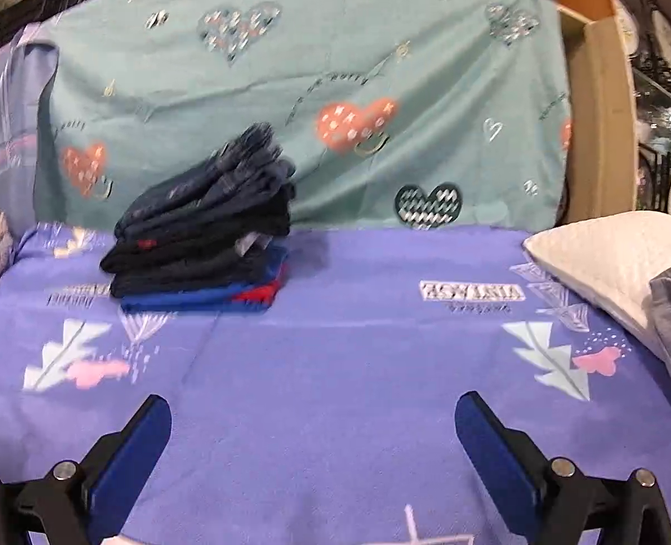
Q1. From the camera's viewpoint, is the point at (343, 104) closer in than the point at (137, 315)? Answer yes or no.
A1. No

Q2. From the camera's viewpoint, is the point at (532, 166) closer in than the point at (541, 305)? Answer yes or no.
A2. No

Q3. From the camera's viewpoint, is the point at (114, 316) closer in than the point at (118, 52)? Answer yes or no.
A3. Yes

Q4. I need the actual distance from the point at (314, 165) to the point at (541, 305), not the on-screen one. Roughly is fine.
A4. About 47 cm

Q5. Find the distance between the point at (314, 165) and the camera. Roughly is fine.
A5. About 63 cm

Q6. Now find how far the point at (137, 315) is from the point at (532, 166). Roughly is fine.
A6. About 85 cm

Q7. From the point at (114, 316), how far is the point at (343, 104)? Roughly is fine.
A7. About 55 cm

